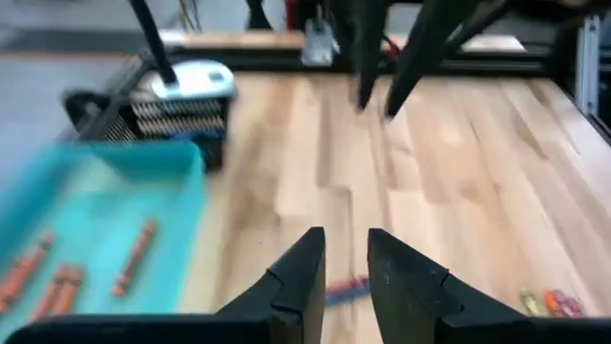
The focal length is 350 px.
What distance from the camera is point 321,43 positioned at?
0.66 meters

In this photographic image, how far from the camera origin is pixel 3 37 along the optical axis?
2833 millimetres

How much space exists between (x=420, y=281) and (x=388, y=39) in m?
0.64

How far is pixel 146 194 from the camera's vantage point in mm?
420

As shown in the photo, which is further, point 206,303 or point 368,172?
point 368,172

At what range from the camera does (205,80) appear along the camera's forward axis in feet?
1.83

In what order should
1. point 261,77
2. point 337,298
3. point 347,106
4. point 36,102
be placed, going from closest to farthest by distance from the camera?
point 337,298 → point 347,106 → point 261,77 → point 36,102

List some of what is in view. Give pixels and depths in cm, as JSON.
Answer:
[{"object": "blue crayon", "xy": [342, 290], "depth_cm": 32.5}]

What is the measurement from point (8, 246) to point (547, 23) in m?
0.49

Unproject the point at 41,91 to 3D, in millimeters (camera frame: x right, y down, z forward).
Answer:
(-1680, -514, 2267)

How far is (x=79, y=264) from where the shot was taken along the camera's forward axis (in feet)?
1.16

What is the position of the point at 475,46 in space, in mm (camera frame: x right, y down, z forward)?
(326, -239, 661)

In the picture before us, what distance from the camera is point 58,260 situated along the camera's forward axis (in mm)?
357

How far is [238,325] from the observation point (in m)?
0.03

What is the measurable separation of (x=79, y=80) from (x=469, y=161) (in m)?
2.63

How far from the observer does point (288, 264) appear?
0.08m

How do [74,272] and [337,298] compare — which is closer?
[337,298]

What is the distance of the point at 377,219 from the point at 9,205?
0.38 m
